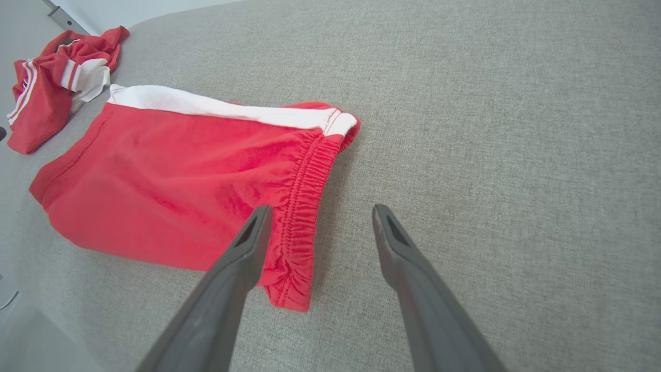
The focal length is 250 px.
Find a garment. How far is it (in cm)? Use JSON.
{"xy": [184, 158], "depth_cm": 20.5}
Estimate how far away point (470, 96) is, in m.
0.17
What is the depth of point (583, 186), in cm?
12.9
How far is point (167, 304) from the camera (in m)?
0.18
